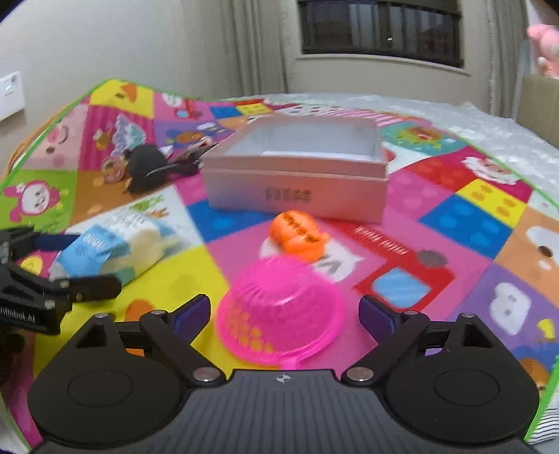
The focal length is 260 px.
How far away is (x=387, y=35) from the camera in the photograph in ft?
5.085

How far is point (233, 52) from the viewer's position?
5.831 feet

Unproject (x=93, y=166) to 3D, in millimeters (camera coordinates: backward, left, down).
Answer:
(-439, 414, -147)

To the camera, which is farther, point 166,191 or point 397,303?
point 166,191

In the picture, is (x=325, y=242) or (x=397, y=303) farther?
(x=325, y=242)

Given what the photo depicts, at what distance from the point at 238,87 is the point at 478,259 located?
7.412 ft

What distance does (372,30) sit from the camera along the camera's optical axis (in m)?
1.556

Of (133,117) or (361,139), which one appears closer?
(361,139)

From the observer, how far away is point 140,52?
94.6 centimetres

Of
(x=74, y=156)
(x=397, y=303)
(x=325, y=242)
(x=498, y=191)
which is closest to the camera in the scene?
(x=397, y=303)

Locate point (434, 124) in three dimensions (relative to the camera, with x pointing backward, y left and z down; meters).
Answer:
(-0.597, -0.421, -0.310)

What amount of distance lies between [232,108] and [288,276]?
2.639ft

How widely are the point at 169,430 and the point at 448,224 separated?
0.934 feet

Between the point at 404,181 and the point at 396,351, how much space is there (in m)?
0.306

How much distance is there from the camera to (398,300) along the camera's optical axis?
0.168 meters

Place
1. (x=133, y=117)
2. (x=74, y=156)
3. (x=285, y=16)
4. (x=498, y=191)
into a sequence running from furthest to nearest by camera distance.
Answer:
(x=285, y=16), (x=133, y=117), (x=74, y=156), (x=498, y=191)

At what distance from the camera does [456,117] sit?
2.379 feet

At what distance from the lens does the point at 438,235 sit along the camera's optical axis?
0.225 meters

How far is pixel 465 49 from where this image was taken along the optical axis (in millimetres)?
1308

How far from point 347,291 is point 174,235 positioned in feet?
0.546

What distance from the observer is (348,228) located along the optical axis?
24.9 cm

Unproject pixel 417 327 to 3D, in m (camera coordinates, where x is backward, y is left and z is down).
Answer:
(-0.077, -0.046, 0.032)

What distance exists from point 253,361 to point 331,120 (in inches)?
14.58
